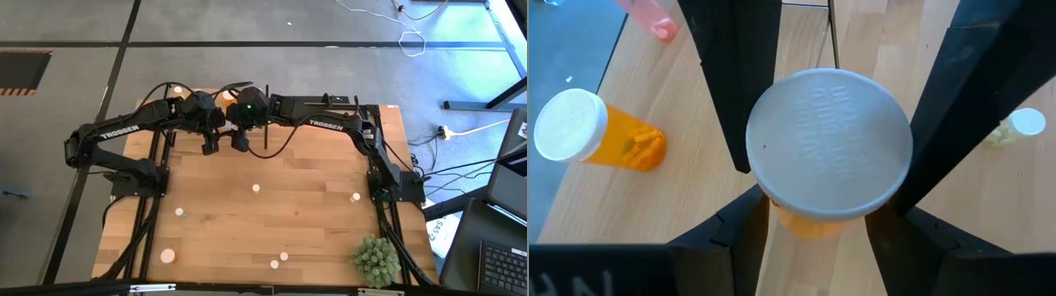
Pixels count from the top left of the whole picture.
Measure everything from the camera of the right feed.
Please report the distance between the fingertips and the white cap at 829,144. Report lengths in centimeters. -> 4.2 cm
